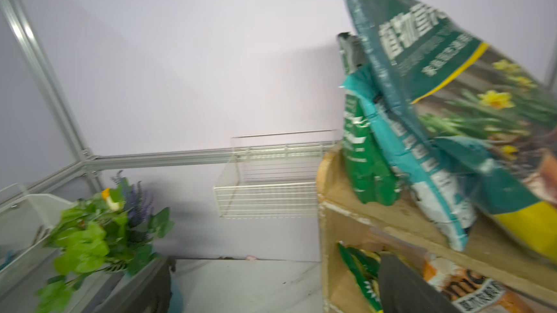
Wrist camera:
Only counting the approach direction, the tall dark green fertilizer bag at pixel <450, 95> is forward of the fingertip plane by 0.15 metres.
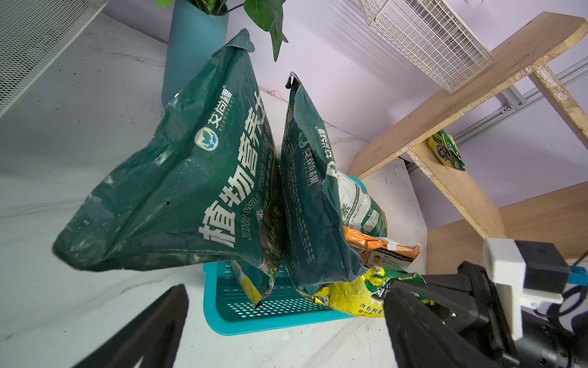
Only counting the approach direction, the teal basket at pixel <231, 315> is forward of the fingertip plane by 0.10 metres.
